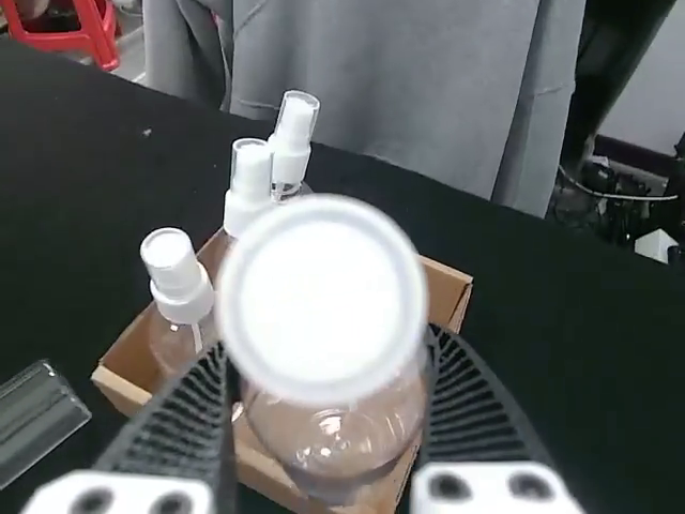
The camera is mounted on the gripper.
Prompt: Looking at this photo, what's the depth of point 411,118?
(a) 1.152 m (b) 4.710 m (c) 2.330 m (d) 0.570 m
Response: (d)

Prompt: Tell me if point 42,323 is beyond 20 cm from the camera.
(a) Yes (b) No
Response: (a)

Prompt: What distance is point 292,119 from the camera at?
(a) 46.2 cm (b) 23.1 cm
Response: (b)

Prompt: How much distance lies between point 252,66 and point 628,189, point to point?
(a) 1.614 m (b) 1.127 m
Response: (b)

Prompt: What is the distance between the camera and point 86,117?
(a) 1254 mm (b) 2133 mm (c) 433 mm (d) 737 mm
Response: (c)

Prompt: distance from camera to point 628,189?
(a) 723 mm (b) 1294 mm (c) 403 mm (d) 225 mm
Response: (b)

